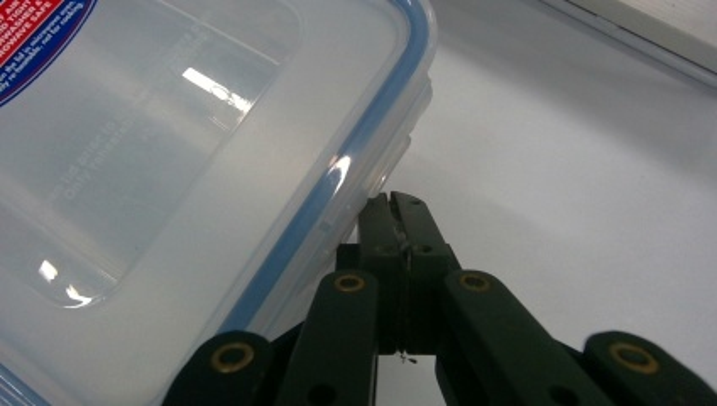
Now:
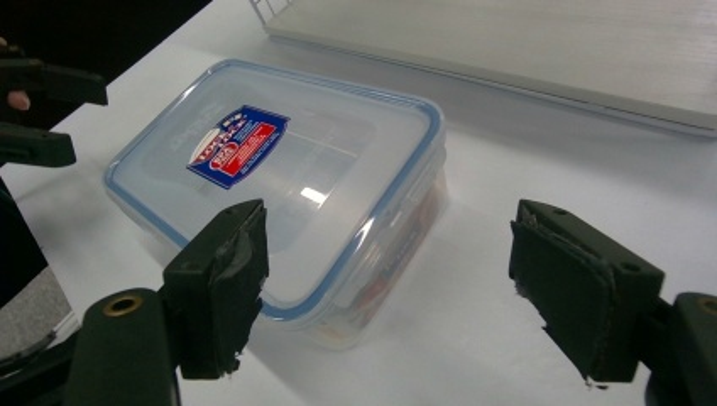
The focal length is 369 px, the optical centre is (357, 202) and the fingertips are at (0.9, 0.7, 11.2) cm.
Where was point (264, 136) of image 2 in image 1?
[47, 4]
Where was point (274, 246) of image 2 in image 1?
[95, 276]
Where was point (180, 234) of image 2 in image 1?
out of view
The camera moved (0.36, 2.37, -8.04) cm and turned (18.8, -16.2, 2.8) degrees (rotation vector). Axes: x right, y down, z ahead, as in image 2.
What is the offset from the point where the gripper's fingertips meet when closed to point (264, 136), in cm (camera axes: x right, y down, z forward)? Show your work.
In image 1: (47, 4)
Lens distortion: small
Corrected for the turn = (47, 4) rotated by (-18.8, 16.2, -2.8) degrees = (209, 169)
Disparity in x = 209 - 264 = -55 px
Pixels from centre = 209 - 357 = -148 px
Depth = (focal length * move right - pixels from centre * move ahead) / disparity = (369 * 0.36 - (-148) * (-8.04)) / (-55) = (132.84 - 1189.92) / (-55) = -1057.08 / (-55) = 19.2 cm
Right of the camera = (x - centre x) * depth / focal length = (264 - 357) * 19.2 / 369 = -4.8 cm
Down from the camera = (y - centre y) * depth / focal length = (136 - 202) * 19.2 / 369 = -3.4 cm
Offset = (right, down, depth) - fingertips = (-4.8, -3.4, 19.2) - (0.9, 0.7, 11.2) = (-5.7, -4.1, 8.0) cm
Between the fingers? no
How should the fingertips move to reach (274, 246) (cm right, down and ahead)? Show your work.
In image 1: (95, 276)
Lens distortion: small
Corrected for the turn = (95, 276) rotated by (-18.8, 16.2, -2.8) degrees = (214, 405)
Disparity in y = 405 - 246 = 159 px
Pixels from centre = 405 - 202 = 203 px
Depth = (focal length * move down - pixels from centre * move ahead) / disparity = (369 * 2.37 - 203 * (-8.04)) / 159 = (874.53 - (-1632.12)) / 159 = 2506.65 / 159 = 15.8 cm
Right of the camera = (x - centre x) * depth / focal length = (274 - 357) * 15.8 / 369 = -3.6 cm
Down from the camera = (y - centre y) * depth / focal length = (246 - 202) * 15.8 / 369 = 1.9 cm
Offset = (right, down, depth) - fingertips = (-3.6, 1.9, 15.8) - (0.9, 0.7, 11.2) = (-4.5, 1.2, 4.6) cm
Between the fingers? no
